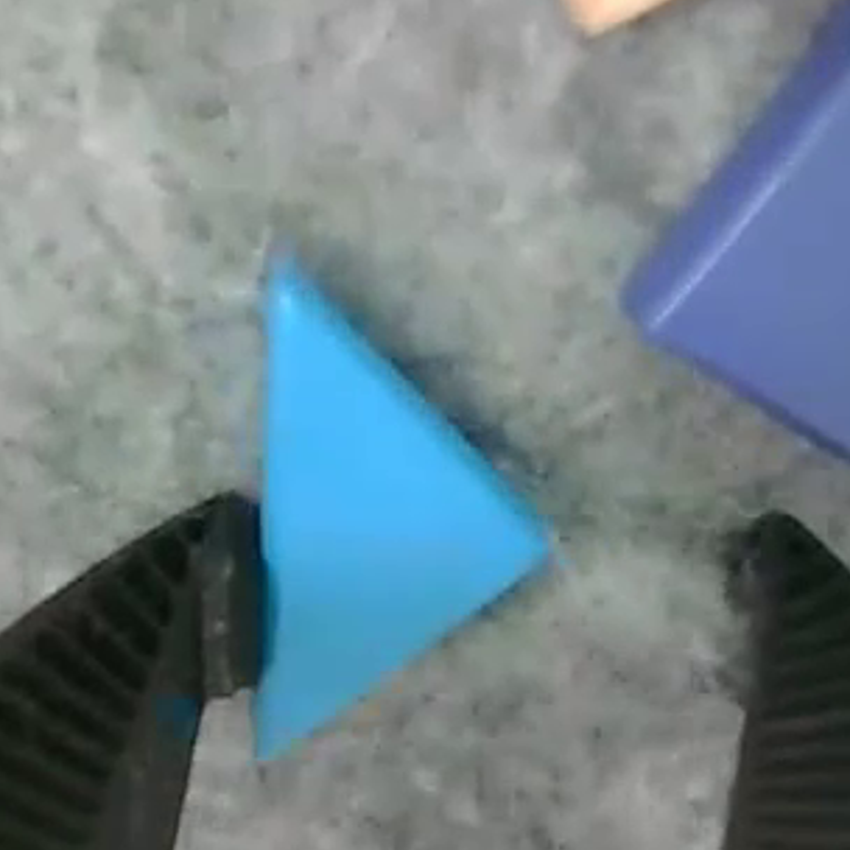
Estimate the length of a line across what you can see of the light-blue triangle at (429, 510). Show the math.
True span ≈ 2.4 cm
Opposite edges: (262, 507), (536, 512)
Span in pixels = √((536 − 262)² + (512 − 507)²) = 274 px
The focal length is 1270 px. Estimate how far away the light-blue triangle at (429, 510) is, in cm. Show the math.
Depth = focal length × true span / span in pixels = 1270 × 2.4 / 274 = 11.1 cm
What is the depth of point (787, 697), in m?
0.10
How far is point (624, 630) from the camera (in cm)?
12.5
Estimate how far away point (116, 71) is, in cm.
9.9
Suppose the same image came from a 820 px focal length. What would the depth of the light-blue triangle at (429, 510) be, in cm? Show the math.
Depth = focal length × true span / span in pixels = 820 × 2.4 / 274 = 7.2 cm
